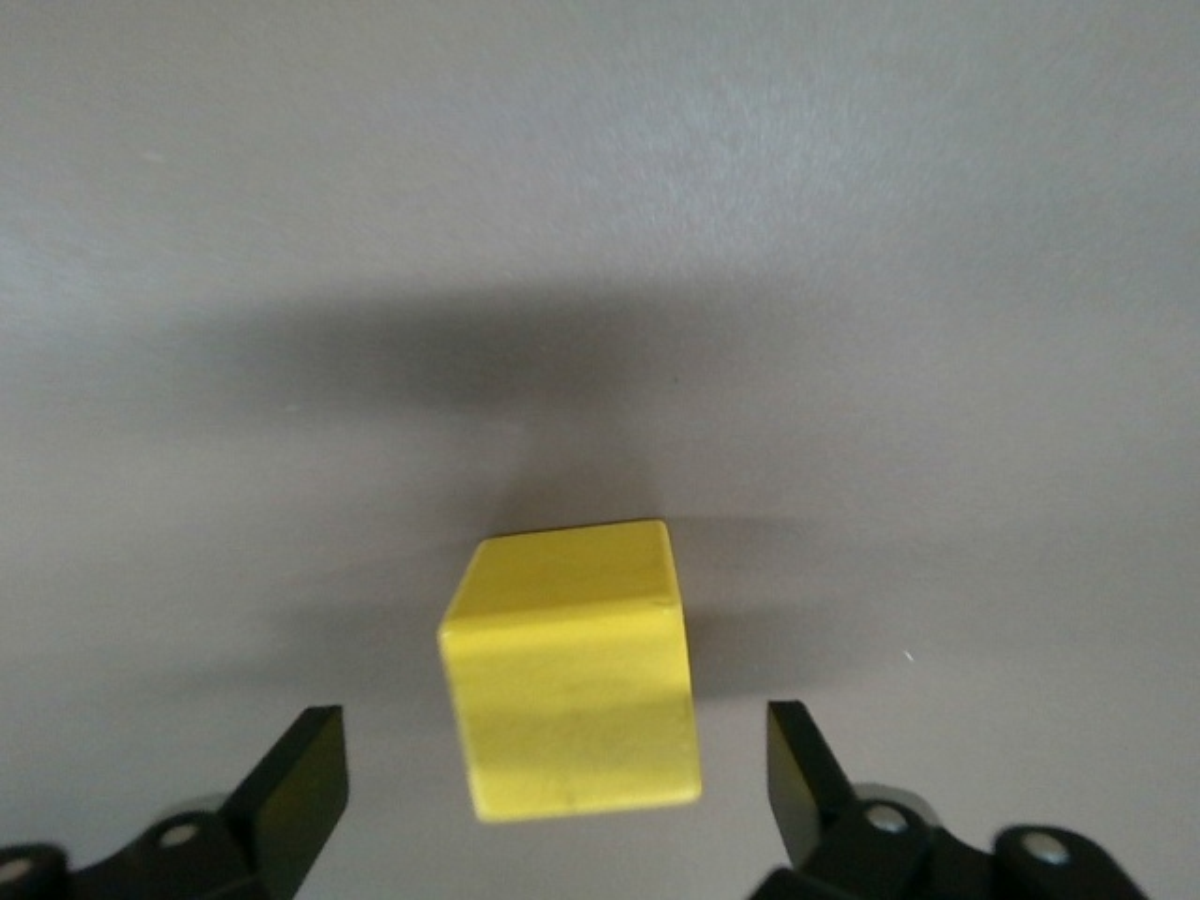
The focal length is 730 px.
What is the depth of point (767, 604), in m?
0.20
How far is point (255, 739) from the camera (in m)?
0.21
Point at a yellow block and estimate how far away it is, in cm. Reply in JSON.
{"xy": [574, 668], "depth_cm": 15.0}
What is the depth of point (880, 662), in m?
0.20
